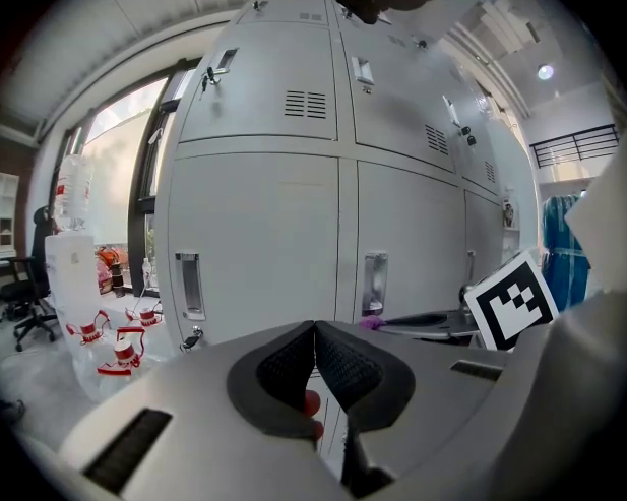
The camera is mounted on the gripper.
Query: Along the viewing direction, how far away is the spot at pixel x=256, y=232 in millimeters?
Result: 199
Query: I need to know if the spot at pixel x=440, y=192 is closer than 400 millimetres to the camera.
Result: Yes
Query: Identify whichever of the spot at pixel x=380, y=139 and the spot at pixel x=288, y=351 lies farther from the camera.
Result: spot at pixel x=380, y=139
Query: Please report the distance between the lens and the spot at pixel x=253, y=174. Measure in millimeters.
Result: 191
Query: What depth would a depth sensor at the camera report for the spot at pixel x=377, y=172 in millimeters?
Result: 220
